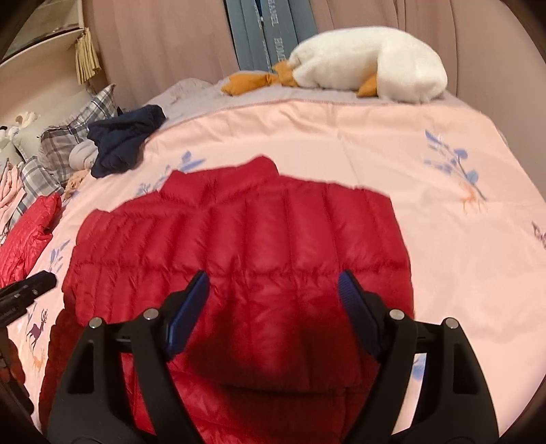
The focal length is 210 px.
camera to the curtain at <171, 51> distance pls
The camera is 88.1 centimeters from the curtain at <171, 51>.

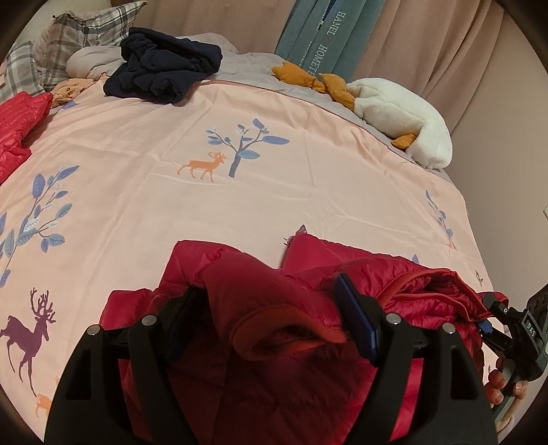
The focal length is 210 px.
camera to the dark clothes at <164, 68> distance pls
The camera is 34.6 centimeters from the dark clothes at <164, 68>.

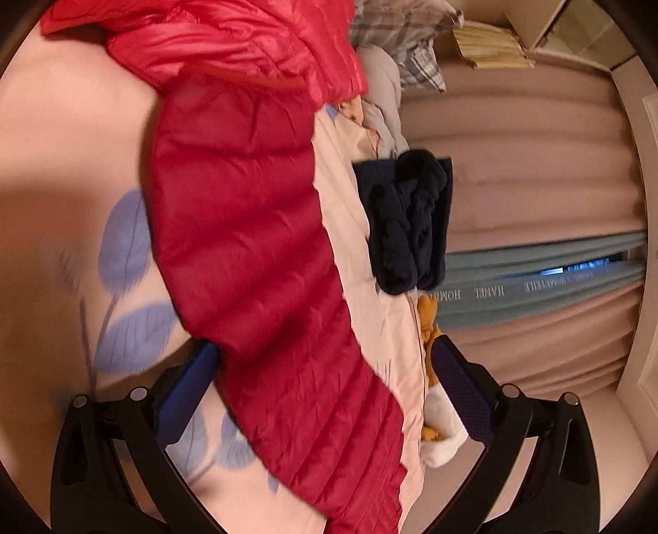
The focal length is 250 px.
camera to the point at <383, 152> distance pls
The camera is 55.8 centimeters from the point at <383, 152>.

